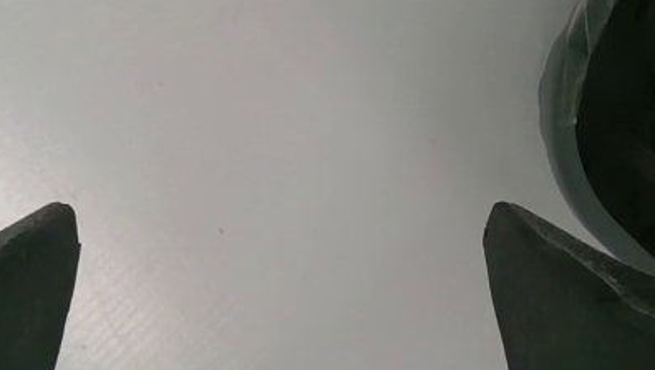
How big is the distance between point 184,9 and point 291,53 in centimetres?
4.7

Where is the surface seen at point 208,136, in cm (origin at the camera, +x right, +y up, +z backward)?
(-5.0, 2.0, -29.4)

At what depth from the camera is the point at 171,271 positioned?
0.994 feet

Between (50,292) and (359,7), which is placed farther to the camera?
(359,7)

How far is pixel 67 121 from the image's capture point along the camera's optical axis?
0.946ft

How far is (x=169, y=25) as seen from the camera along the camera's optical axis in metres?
0.285

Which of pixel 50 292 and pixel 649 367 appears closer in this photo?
pixel 649 367

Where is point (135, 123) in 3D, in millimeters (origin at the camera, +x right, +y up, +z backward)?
(-80, 25, -291)

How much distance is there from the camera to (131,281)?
0.992ft

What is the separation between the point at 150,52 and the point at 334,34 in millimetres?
76

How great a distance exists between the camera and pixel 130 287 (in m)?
0.303

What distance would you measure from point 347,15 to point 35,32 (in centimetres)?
12.7

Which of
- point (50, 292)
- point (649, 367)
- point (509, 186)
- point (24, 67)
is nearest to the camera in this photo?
point (649, 367)

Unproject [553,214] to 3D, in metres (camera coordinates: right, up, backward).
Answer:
(0.095, -0.012, -0.311)

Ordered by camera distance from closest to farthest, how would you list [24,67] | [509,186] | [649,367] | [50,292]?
[649,367] < [50,292] < [24,67] < [509,186]

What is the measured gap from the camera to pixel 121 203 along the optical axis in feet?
0.971

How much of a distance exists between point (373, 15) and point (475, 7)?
0.137ft

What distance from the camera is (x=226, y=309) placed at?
1.009 feet

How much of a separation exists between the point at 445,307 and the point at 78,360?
0.521 ft

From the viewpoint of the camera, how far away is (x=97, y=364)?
0.308m

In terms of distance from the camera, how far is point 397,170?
302mm

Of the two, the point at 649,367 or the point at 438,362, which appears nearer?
the point at 649,367

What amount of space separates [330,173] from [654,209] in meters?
0.126
